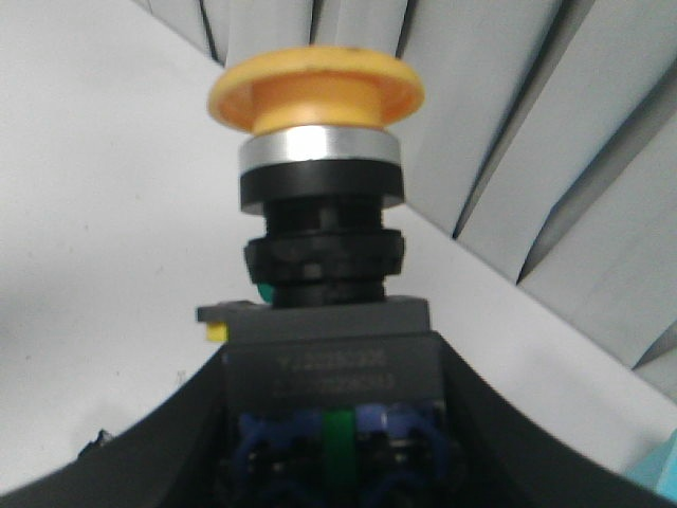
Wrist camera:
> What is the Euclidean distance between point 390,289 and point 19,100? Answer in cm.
43.8 centimetres
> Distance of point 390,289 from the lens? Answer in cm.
49.7 centimetres
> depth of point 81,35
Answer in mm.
643 millimetres
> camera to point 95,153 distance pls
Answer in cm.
53.3 centimetres
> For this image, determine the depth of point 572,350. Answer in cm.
49.3 centimetres
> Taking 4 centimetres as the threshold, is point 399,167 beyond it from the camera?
Yes
